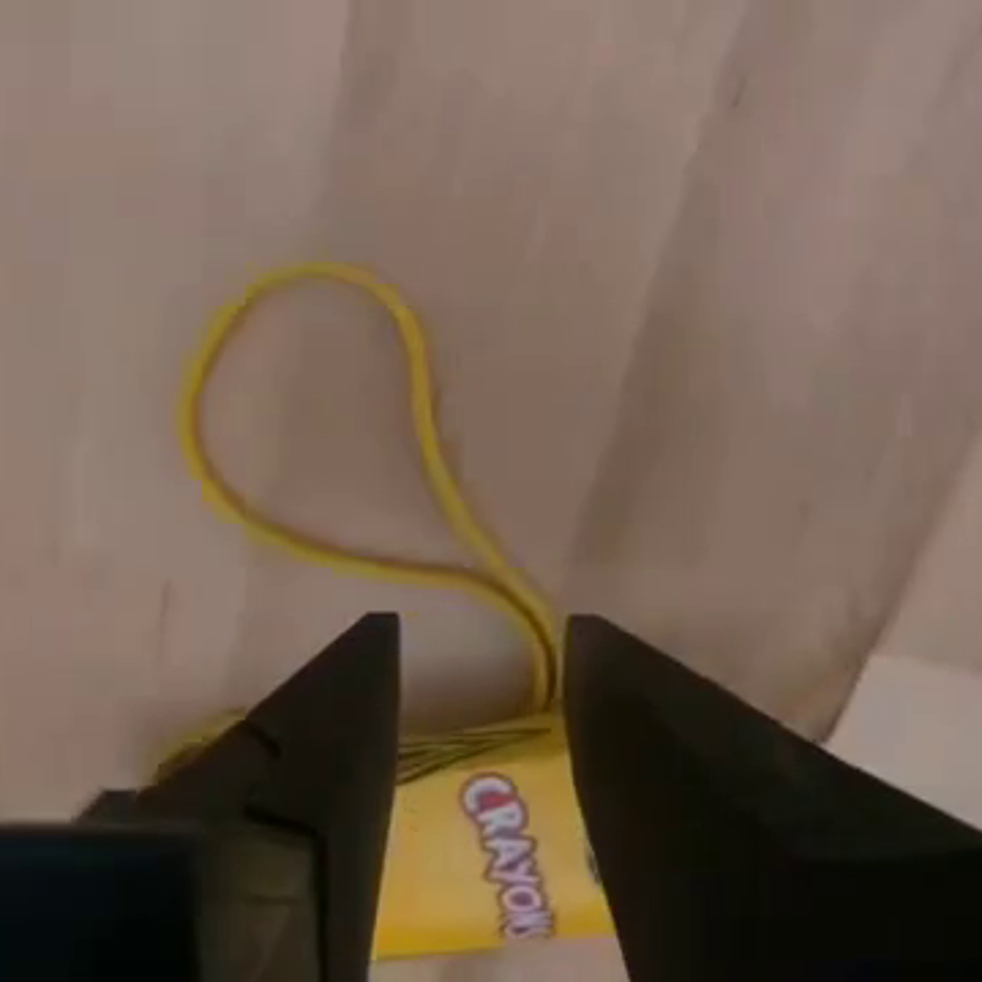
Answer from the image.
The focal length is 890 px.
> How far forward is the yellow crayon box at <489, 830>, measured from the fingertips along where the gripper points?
0.006 m.
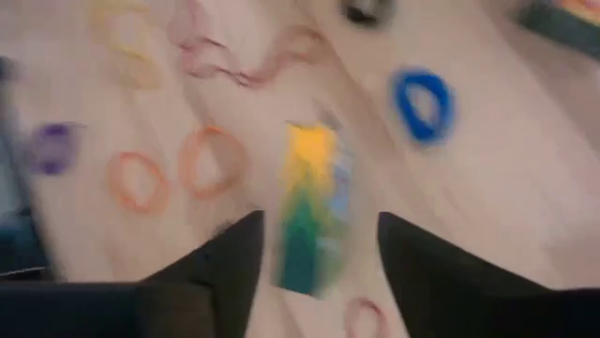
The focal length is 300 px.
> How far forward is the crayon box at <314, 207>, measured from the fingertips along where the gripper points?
0.047 m.
